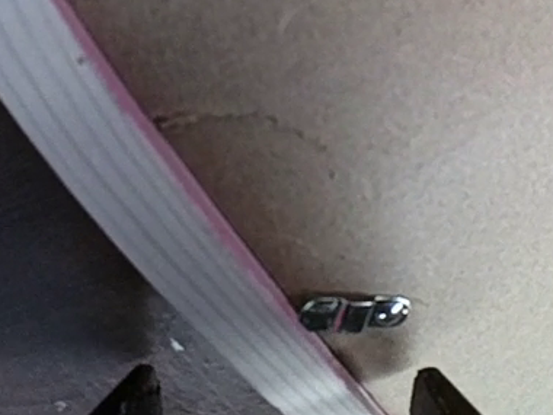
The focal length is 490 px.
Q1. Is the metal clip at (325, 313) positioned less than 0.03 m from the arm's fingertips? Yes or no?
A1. Yes.

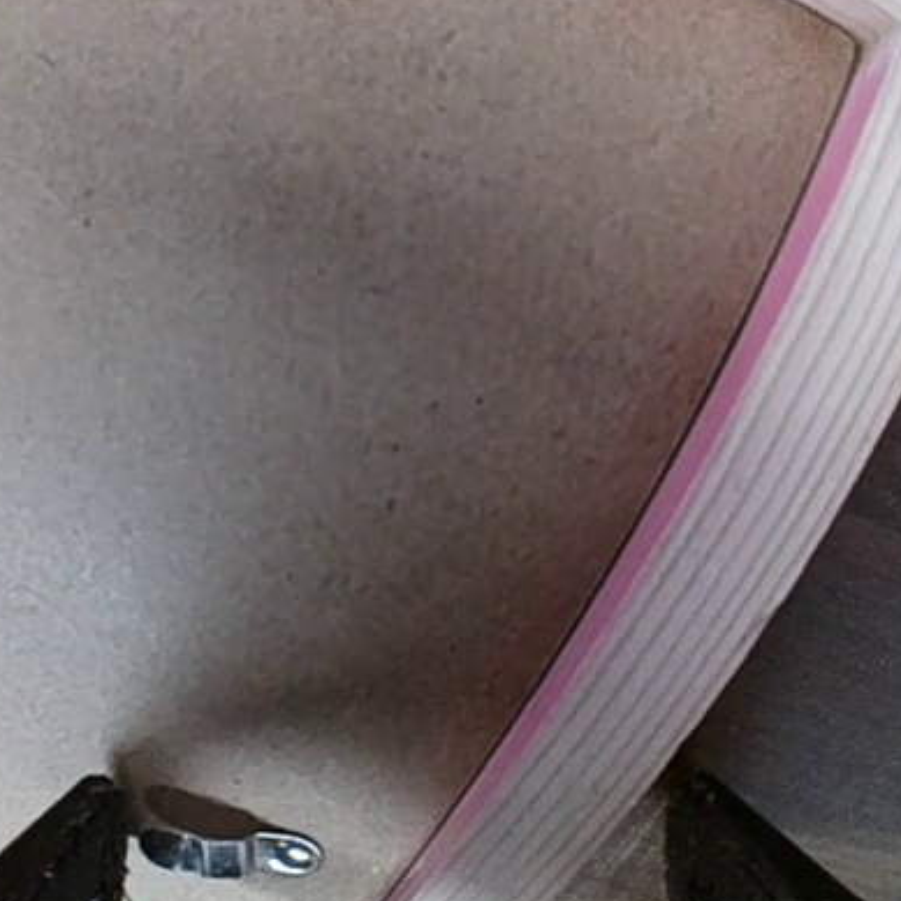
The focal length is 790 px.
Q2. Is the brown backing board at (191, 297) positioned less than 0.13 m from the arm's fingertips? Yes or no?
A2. Yes.

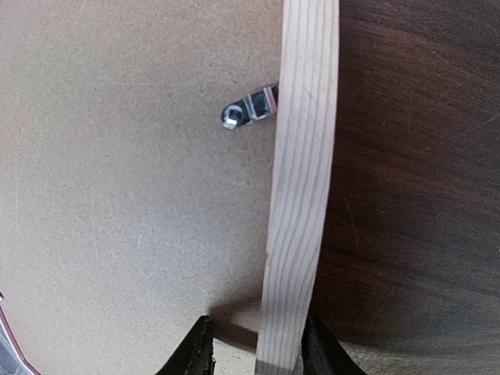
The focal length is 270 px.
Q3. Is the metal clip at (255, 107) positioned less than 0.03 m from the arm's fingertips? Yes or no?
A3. No.

